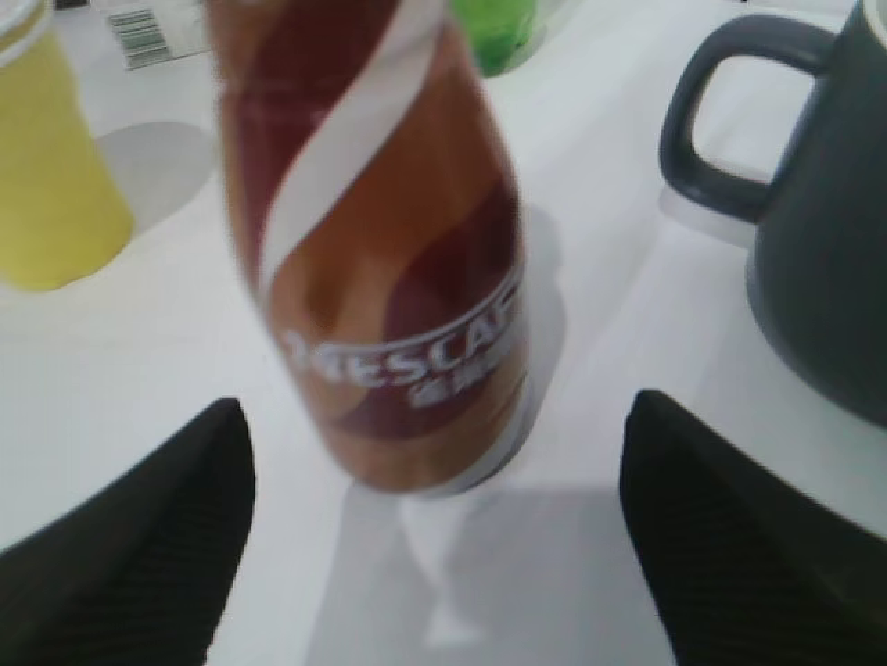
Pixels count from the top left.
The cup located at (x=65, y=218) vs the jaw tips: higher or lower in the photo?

Higher.

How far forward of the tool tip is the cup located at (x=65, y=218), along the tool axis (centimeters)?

About 10.3 cm.

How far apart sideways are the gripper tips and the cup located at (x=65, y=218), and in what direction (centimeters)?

Left: 11.1 cm.

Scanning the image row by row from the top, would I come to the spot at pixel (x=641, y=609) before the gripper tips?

No.

